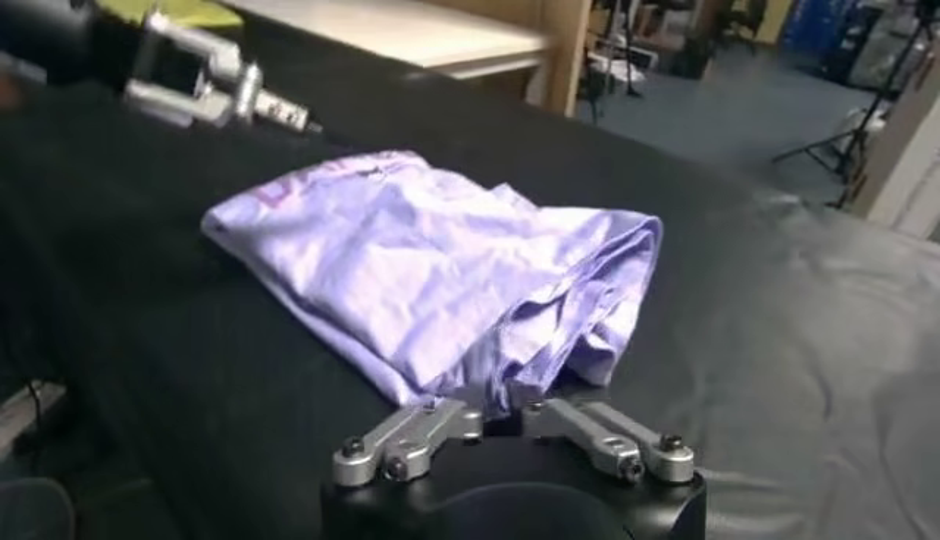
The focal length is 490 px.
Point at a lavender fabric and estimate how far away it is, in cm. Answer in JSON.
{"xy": [464, 288], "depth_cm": 28.5}
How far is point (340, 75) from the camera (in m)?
0.744
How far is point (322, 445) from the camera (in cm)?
23.5
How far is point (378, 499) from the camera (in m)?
0.145
